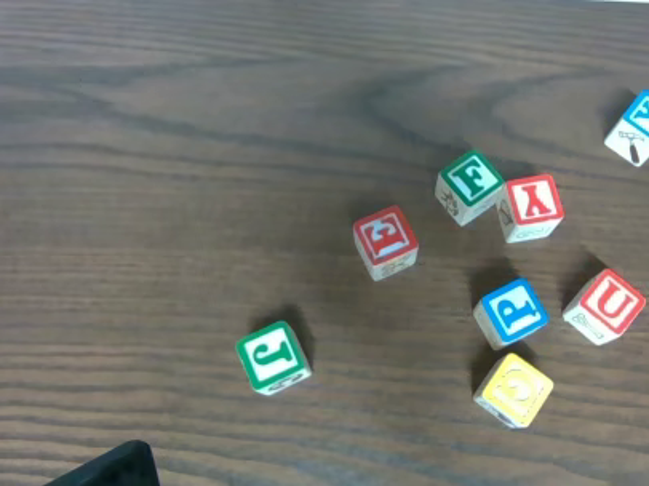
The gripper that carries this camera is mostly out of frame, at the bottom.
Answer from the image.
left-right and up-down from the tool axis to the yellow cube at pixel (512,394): 6.0 centimeters to the right; 10.4 centimeters down
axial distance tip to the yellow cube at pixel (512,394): 15.8 centimeters
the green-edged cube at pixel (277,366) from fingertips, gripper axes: 6.8 centimeters to the left; 9.0 centimeters down; 16.3 centimeters forward
